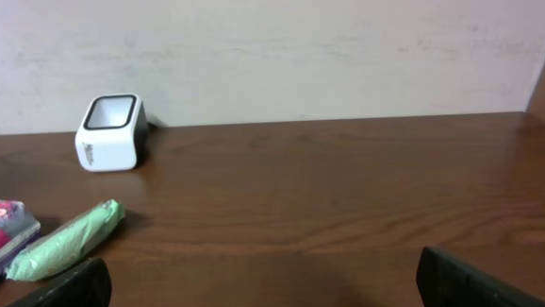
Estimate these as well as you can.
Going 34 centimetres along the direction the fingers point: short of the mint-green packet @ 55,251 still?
No

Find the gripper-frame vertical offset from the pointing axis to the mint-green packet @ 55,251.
Down 120 millimetres

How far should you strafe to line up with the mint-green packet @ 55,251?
Left 192 millimetres

